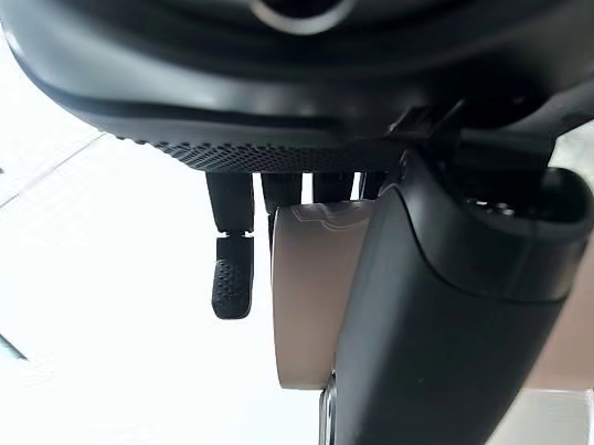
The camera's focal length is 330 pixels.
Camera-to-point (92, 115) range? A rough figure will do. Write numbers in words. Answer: seven centimetres
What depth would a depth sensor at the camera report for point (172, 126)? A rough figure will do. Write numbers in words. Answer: seven centimetres
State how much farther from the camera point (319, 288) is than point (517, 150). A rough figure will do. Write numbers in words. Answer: five centimetres
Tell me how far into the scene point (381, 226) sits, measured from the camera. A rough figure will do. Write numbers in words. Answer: eight centimetres
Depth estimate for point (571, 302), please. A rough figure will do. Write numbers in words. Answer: nine centimetres
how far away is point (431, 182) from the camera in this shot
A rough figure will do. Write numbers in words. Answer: six centimetres
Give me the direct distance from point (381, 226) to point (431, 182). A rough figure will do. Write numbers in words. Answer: two centimetres
